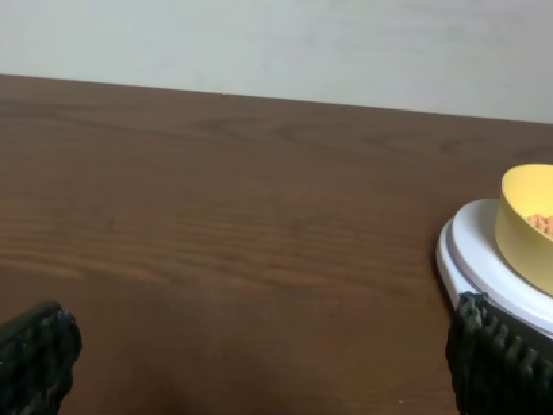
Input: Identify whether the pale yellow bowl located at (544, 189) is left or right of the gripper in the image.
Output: Right
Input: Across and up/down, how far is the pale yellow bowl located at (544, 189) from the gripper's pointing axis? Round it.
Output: Right: 22 centimeters, down: 9 centimeters
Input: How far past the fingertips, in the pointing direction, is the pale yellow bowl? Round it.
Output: 23 centimeters
